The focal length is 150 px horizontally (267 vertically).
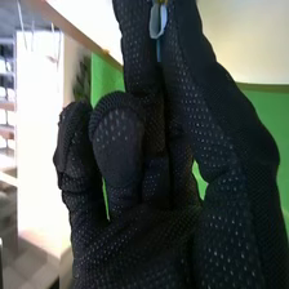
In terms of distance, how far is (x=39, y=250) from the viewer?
2.630m

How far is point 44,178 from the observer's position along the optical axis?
99.13 inches

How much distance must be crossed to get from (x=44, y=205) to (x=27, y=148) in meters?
0.646

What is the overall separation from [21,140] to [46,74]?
33.09 inches

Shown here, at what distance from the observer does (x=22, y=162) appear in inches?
102.02

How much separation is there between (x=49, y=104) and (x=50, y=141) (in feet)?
1.140

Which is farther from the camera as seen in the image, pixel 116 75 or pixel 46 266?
pixel 46 266

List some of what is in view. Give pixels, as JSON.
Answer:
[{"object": "pale flower", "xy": [154, 25]}]

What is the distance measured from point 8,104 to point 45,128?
922 millimetres

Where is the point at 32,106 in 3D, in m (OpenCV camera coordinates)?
(-1.979, -0.365, 2.530)

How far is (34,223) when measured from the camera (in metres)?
2.588

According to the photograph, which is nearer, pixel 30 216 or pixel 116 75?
pixel 116 75

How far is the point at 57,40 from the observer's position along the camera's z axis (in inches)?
95.07

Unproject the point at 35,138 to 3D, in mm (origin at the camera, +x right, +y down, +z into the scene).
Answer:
(-1935, -47, 2532)

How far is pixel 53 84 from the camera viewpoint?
2449mm

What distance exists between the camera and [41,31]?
2.468m

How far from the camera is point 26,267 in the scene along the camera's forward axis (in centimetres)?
243.3
